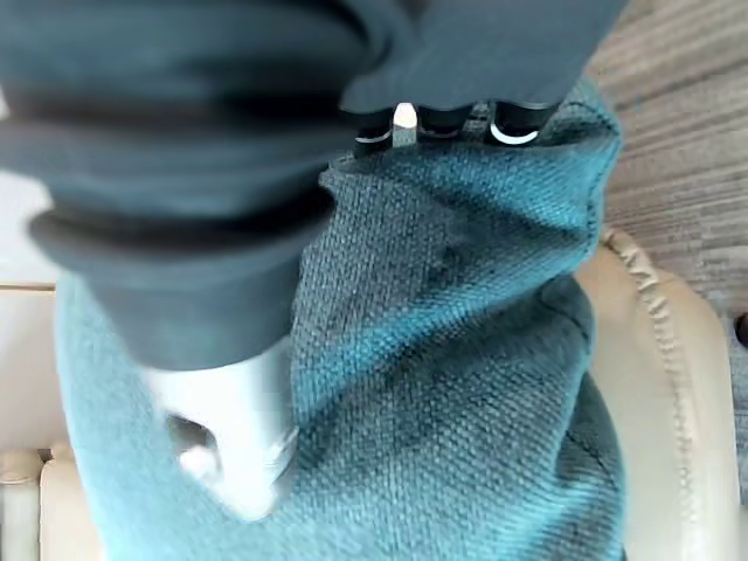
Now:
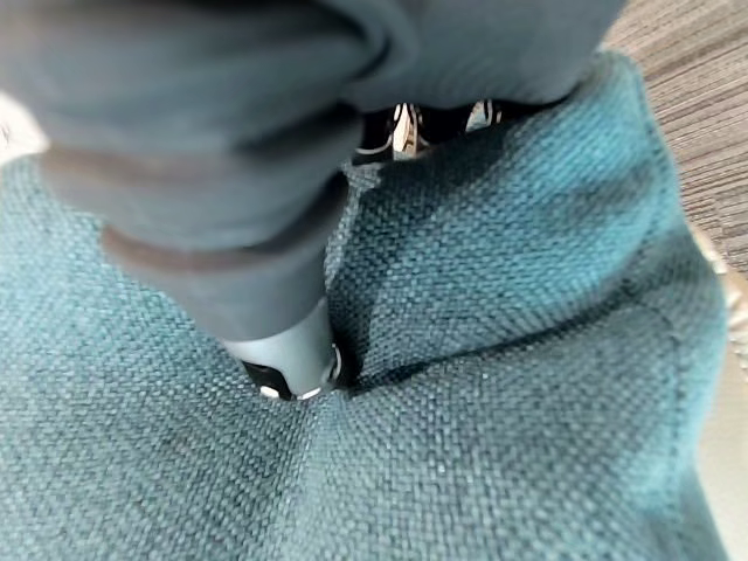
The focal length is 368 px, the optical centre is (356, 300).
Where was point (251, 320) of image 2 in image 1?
moved
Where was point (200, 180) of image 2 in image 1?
[362, 225]
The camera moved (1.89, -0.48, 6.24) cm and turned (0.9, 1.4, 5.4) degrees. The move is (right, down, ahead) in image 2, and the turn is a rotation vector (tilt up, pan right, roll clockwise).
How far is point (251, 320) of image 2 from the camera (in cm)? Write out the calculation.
Same point in image 1: it moved, so can't triangulate
Depth ≈ 7.4 cm
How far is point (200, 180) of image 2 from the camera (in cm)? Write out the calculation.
Same point in image 1: (362, 225)
Lens distortion: small
Corrected for the turn = (362, 225) rotated by (-0.9, -1.4, -5.4) degrees = (346, 231)
Shift in x = 346 - 200 = 146 px
Pixels from centre = 346 - 356 = -10 px
Depth = (focal length * move right - pixels from centre * move ahead) / shift = (368 * 1.89 - (-10) * 6.24) / 146 = (695.52 - (-62.4)) / 146 = 757.92 / 146 = 5.2 cm
